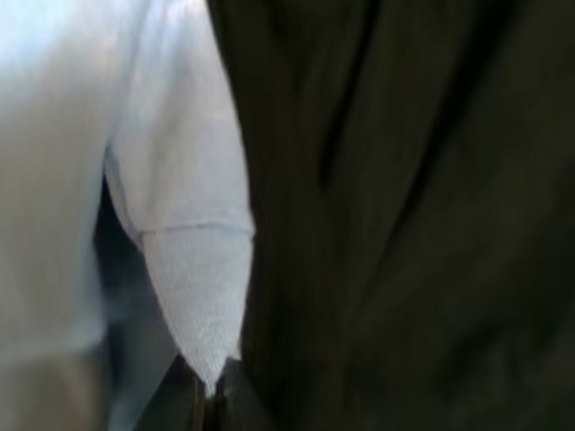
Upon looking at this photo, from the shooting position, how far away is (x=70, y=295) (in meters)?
0.116

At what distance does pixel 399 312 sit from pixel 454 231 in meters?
0.026

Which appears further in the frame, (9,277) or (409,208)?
(409,208)

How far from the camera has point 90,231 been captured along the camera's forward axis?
0.392 feet

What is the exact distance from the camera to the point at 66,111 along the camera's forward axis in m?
0.120

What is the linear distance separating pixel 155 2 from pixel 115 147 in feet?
0.128

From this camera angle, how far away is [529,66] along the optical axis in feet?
0.516

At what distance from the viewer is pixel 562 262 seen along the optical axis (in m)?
0.157

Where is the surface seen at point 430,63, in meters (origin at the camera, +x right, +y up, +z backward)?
(0.038, 0.041, -0.154)

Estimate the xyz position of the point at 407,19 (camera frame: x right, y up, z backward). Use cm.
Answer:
(3.2, 5.3, -15.4)

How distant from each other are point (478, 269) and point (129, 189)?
0.090 meters

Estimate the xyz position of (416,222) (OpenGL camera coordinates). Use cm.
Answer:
(3.2, -0.2, -14.6)

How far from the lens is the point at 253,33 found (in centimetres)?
13.9

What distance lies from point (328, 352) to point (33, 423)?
66mm

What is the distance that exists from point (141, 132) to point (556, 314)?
113mm

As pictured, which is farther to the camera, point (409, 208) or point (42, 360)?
point (409, 208)

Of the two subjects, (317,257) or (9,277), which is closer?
(9,277)

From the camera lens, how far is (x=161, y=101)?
12.7 centimetres

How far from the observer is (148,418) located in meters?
0.070

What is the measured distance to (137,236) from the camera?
0.118 metres
